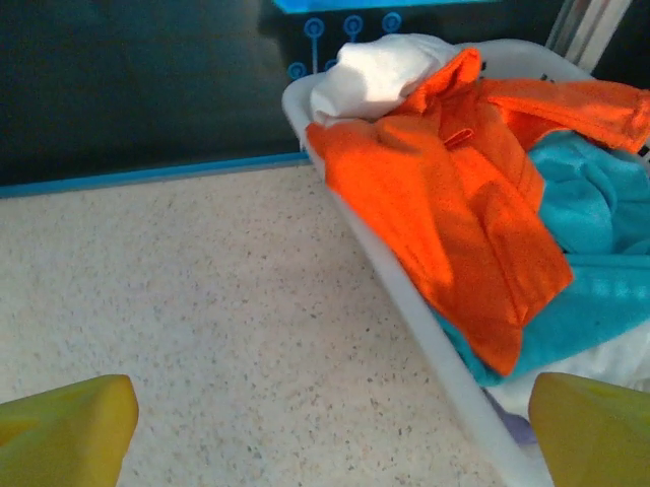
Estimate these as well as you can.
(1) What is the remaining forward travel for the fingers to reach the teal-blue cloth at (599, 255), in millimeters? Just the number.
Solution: 150
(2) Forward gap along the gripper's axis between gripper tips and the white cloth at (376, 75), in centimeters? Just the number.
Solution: 27.4
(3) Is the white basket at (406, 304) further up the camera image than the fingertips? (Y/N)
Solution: Y
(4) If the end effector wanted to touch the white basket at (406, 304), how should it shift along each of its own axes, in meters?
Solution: 0.039 to the right, 0.044 down and 0.101 forward
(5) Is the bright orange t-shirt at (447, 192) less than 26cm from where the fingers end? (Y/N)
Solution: Y
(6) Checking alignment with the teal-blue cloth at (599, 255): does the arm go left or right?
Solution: right
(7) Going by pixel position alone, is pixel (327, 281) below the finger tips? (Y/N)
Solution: N
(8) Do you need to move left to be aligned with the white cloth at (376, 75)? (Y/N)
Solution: N
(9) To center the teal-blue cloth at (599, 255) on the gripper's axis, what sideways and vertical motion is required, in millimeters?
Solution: 168 to the right and 40 down
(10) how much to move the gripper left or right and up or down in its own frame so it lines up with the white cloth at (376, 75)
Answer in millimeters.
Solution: 37 to the right and 56 up
